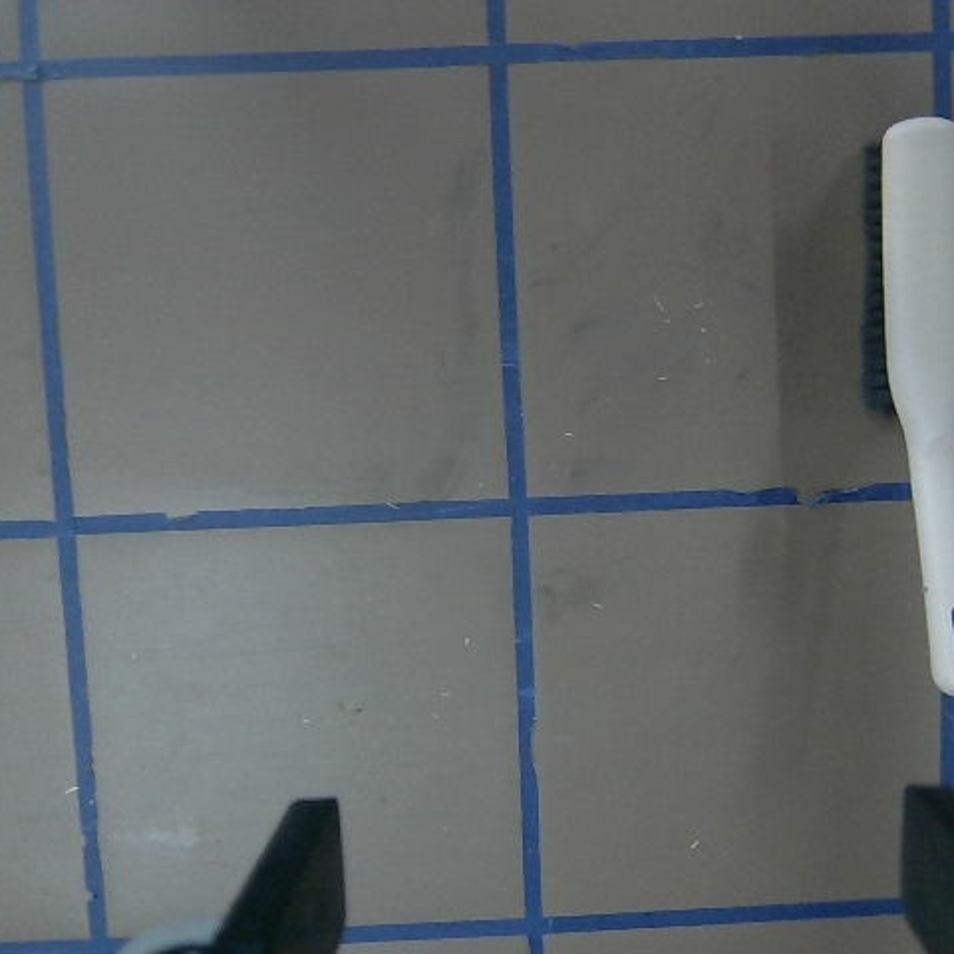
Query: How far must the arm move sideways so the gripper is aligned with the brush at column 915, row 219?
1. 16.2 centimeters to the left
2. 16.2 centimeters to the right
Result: 2.
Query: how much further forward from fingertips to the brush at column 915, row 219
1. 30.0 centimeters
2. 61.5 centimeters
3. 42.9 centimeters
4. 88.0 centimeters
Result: 1.
